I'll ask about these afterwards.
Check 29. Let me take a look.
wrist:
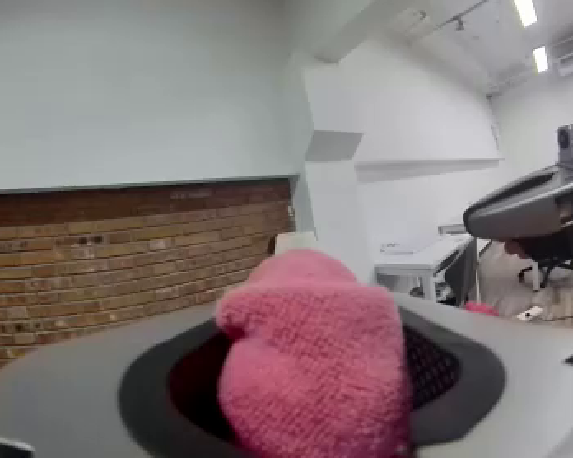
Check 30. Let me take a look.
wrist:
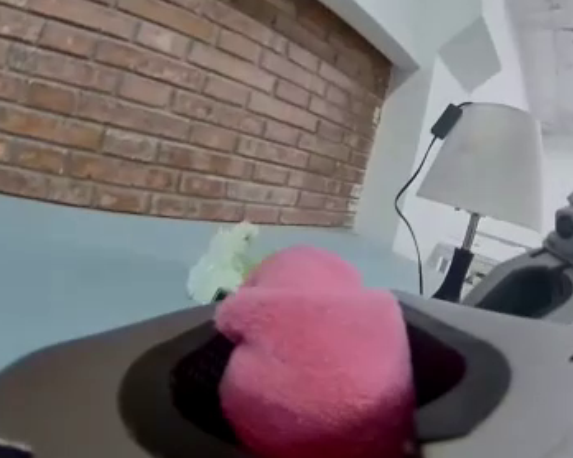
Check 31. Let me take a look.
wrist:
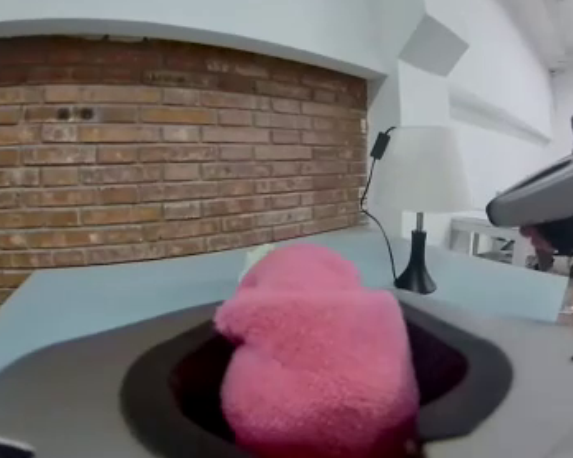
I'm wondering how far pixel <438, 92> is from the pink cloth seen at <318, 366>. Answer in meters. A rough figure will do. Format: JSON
{"answer_m": 1.3}
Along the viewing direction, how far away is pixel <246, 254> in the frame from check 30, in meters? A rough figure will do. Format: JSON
{"answer_m": 0.3}
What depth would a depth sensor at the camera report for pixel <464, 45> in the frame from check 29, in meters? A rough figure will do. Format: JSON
{"answer_m": 2.5}
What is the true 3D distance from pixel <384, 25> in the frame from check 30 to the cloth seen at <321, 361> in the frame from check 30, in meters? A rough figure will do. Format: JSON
{"answer_m": 0.8}
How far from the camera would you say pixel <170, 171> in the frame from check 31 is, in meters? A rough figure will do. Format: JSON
{"answer_m": 0.7}
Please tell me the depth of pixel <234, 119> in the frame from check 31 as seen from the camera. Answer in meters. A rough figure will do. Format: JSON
{"answer_m": 0.7}
